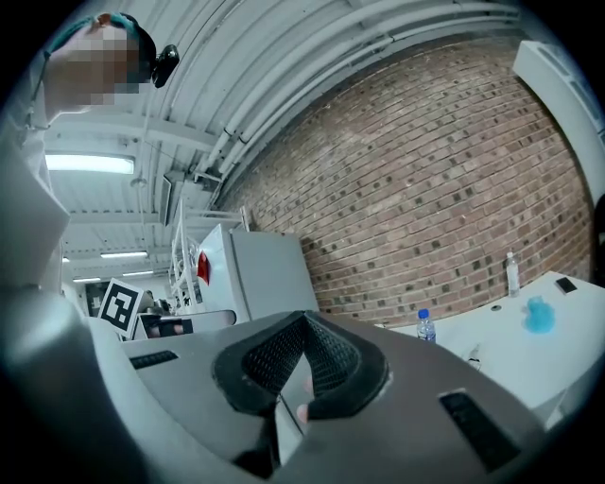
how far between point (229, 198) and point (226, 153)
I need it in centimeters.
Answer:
approximately 58.9 centimeters
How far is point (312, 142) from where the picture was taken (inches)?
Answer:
approximately 37.7 inches
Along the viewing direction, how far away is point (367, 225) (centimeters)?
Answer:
approximately 77.1 centimeters
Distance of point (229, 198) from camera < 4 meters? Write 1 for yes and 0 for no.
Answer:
1
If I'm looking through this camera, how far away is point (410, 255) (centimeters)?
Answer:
approximately 63.7 centimeters
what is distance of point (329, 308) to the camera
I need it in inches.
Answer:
approximately 36.6 inches
